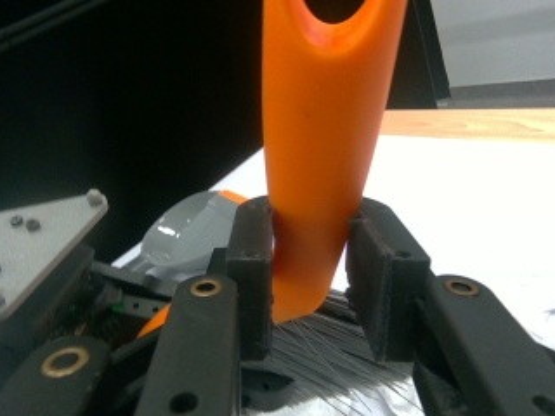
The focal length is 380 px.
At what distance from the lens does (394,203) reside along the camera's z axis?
0.371 meters

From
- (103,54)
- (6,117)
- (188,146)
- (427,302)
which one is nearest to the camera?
(427,302)

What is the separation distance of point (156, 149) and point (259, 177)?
0.940ft

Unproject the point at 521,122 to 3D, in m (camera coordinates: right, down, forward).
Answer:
(0.273, -0.096, 0.421)

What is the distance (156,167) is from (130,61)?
201mm

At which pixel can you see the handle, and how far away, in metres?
(326, 130), 0.080 metres

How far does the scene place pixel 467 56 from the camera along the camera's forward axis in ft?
5.479

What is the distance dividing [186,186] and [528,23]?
1.482 meters

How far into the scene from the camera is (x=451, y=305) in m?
0.065

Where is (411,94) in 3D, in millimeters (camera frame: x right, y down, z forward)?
(472, -399, 1320)

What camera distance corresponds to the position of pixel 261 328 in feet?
0.257

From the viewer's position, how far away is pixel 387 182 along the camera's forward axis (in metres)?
0.405

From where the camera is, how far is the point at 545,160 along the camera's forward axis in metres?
0.327

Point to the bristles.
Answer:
(326, 335)

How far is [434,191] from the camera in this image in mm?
360

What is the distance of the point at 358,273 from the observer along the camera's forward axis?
91 millimetres

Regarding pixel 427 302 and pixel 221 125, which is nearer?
pixel 427 302

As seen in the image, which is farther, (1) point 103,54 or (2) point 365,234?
(1) point 103,54
